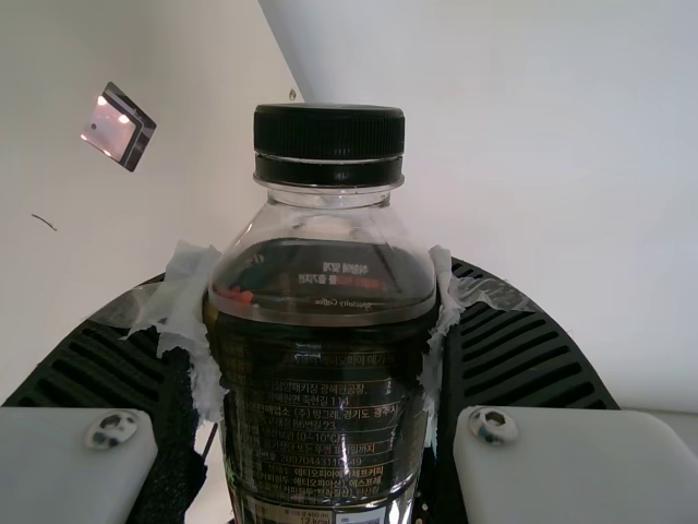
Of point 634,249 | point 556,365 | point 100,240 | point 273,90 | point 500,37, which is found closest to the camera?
point 556,365

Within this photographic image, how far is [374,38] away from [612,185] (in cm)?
40.9

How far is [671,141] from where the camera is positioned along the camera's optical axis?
52.6 centimetres

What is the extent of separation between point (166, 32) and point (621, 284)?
2.911 ft

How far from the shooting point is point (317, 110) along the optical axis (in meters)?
0.092

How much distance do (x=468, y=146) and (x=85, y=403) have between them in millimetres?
663

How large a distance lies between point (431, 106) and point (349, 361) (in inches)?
23.24

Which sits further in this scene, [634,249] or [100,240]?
[634,249]

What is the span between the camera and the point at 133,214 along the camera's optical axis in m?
0.410

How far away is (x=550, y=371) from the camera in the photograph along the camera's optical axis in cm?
8.1

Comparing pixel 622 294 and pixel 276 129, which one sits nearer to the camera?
pixel 276 129

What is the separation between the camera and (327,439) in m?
0.094

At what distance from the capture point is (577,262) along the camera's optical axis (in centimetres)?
83.2

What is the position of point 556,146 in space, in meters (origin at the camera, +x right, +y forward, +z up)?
(0.297, 0.604, 0.155)

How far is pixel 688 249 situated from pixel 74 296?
86.8cm

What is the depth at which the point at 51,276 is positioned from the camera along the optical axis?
346 mm

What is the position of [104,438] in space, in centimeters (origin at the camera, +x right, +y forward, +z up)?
(-3.8, 6.6, -2.9)

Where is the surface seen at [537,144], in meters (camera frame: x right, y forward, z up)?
(0.273, 0.613, 0.160)

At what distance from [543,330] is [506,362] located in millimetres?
14

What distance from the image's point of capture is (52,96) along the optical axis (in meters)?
0.304

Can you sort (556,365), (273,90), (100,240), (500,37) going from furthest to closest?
(273,90)
(500,37)
(100,240)
(556,365)

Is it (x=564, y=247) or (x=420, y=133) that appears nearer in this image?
(x=420, y=133)

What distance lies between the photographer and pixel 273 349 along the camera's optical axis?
90 mm
